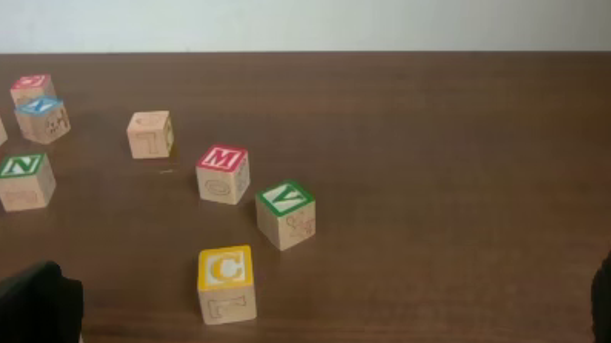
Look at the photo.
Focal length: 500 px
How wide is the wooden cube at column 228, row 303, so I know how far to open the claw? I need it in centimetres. Around 3.0 cm, I'd say.
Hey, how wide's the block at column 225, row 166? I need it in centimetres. roughly 3.8 cm
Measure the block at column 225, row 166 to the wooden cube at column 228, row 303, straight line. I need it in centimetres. Roughly 11.1 cm in a straight line.
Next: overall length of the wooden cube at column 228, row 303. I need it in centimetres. around 4.2 cm
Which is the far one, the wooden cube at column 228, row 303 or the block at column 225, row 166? The block is farther.
